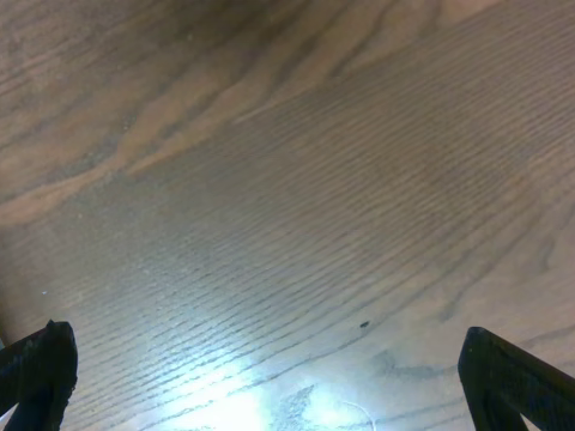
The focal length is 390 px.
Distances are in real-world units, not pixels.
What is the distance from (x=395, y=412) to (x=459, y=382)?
0.161 feet

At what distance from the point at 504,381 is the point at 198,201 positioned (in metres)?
0.200

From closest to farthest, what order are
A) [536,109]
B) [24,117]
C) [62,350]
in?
[62,350]
[24,117]
[536,109]

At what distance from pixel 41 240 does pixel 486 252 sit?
0.964ft

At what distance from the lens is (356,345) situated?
0.266 meters

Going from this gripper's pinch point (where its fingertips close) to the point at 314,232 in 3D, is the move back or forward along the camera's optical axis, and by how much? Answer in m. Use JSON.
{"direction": "forward", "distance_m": 0.162}

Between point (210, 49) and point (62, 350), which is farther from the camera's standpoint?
point (210, 49)

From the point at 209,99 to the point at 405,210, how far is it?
0.479 ft

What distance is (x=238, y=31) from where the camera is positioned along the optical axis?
0.240 meters

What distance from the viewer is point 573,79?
0.865 feet

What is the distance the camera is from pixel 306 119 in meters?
0.249

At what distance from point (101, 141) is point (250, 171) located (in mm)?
96

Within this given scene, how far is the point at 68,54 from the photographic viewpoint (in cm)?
23.1

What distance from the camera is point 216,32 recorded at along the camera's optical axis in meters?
0.239

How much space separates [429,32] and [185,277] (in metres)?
0.223

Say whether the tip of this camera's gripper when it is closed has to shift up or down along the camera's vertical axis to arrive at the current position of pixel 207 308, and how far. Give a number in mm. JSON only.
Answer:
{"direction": "down", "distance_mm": 27}

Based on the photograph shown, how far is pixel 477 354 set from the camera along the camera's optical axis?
0.091 metres

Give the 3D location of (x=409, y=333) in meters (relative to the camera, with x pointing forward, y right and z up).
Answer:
(0.269, 0.082, -0.080)

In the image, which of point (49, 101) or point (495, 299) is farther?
point (495, 299)

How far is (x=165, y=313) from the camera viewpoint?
0.827 ft

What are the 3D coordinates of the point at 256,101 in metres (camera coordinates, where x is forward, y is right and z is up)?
(0.245, -0.020, 0.072)

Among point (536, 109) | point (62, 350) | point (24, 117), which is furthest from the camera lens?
point (536, 109)

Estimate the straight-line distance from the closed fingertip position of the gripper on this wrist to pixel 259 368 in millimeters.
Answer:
181

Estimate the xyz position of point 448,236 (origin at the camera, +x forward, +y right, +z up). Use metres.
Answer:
(0.265, 0.107, -0.014)

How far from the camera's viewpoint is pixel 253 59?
24.3 centimetres

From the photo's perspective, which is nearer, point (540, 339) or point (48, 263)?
point (48, 263)

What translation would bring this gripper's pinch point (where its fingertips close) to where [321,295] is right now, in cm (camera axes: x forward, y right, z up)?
(16.6, 2.8, -1.9)
